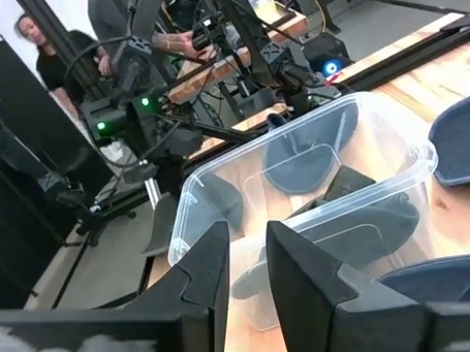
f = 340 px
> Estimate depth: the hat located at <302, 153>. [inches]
Around 17.5 inches.
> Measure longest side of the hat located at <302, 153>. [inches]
Around 4.9 inches.
